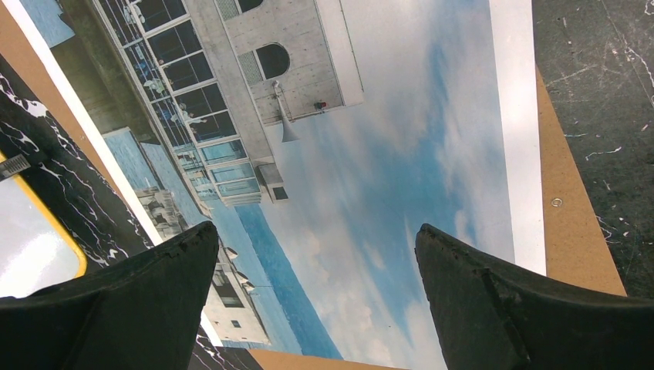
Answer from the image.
How far is pixel (x=102, y=299) from pixel (x=156, y=171) in millimeters?
=> Around 202 mm, point to point.
Can you tell me which is farther away, pixel (x=156, y=171) or pixel (x=220, y=346)?
=> Looks like pixel (x=220, y=346).
Estimate the distance that separates pixel (x=509, y=135) and pixel (x=128, y=214). (Unit: millimeters)
=> It's about 304 mm.
Along the viewing direction, how far away is pixel (x=128, y=214) in millimeters?
=> Close to 300 mm.
